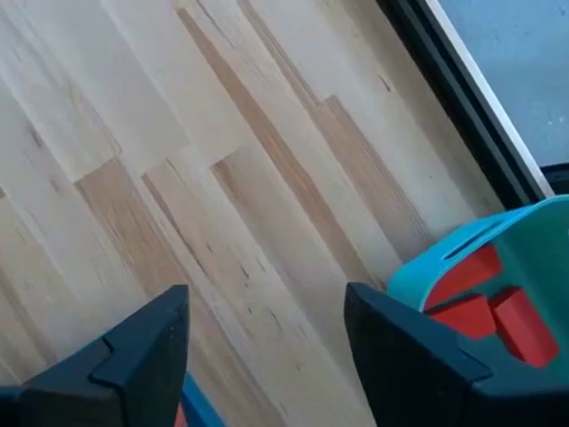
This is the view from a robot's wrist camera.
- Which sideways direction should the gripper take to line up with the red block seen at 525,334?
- right
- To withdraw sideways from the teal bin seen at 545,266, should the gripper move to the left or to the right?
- left
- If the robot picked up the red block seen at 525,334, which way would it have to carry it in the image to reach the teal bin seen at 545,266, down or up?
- up
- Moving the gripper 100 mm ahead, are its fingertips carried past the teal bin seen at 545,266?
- no
